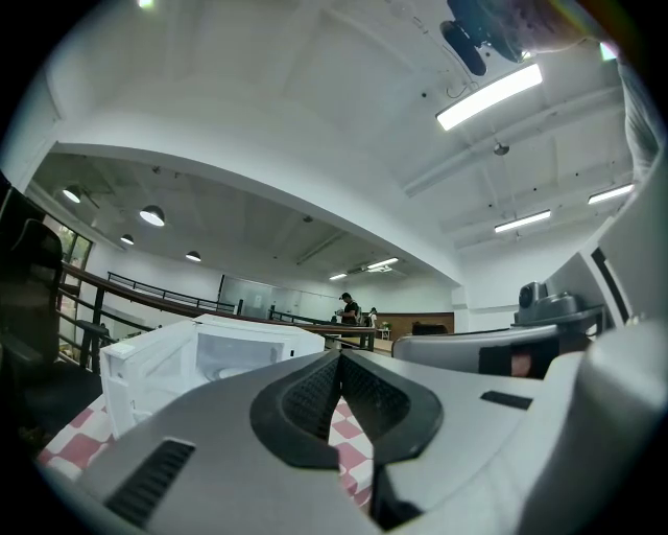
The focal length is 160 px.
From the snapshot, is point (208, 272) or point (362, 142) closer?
point (362, 142)

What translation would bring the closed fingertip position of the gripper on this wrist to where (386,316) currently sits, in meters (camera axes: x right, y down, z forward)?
(1.717, 1.549, 5.141)

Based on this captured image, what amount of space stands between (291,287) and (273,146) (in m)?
4.563

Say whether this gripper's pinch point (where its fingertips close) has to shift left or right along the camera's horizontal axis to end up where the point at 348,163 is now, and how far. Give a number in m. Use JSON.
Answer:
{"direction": "right", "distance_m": 0.143}

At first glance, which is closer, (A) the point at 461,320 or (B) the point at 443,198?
(B) the point at 443,198

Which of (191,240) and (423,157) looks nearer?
(423,157)

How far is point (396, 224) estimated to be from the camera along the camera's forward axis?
7.443 feet

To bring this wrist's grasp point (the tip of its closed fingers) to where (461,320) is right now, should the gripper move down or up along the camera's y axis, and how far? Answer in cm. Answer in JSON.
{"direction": "down", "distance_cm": 129.9}

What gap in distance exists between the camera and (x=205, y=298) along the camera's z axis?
4.166 meters

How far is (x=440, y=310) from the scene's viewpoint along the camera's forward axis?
4053 mm

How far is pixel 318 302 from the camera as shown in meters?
5.518

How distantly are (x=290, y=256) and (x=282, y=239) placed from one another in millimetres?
1073

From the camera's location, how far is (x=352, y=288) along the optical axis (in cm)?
581.3

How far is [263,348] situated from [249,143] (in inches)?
72.19

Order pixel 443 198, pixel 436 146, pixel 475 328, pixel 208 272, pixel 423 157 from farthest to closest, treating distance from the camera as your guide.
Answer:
pixel 208 272 > pixel 475 328 > pixel 443 198 > pixel 423 157 > pixel 436 146

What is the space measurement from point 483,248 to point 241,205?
20.041ft

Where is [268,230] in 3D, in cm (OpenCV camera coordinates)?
(-183.5, -106.9, 397.1)

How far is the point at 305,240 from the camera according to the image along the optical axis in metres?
4.360

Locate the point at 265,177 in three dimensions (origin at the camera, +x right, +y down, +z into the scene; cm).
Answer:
(-66.6, -86.8, 127.2)

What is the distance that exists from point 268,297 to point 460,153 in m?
6.119

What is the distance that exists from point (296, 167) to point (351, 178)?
0.765 metres

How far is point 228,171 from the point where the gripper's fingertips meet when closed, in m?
1.650

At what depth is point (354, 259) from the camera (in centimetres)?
516.8

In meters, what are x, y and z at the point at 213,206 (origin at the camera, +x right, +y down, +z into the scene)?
(-2.937, -1.518, 3.036)

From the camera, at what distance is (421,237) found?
8.716 ft

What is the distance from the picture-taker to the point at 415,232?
258.2 cm

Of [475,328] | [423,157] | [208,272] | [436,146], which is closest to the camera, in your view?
[436,146]
